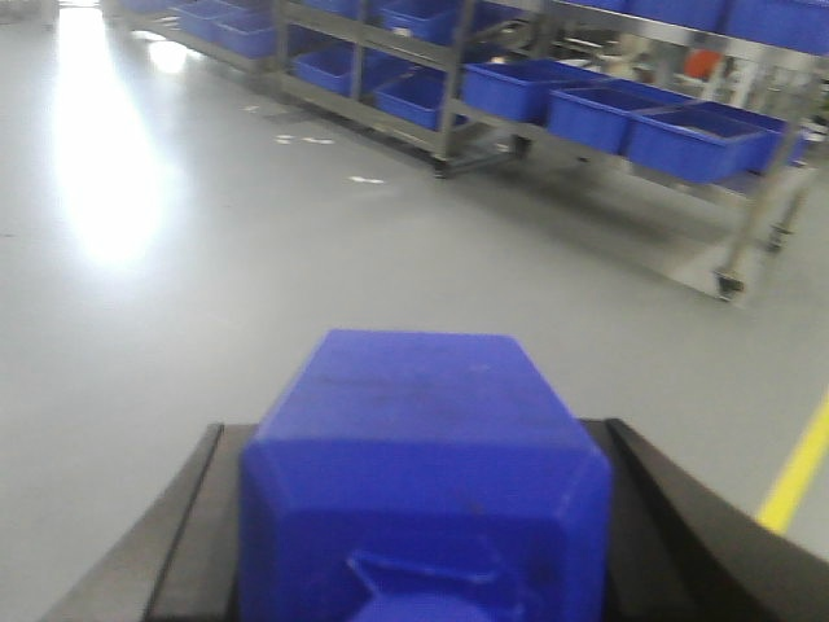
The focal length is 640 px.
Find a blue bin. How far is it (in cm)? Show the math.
Position in the image: (424, 482)
Edge pixels: (241, 476), (609, 476)
Span in the image = 609 - 241 = 368 px
Actual span ≈ 4.4 cm
Distance = focal length · actual span / span in the image = 640 · 4.4 / 368 = 7.7 cm
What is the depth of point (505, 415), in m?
0.090
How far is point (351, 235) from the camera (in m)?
2.497
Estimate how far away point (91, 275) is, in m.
2.028
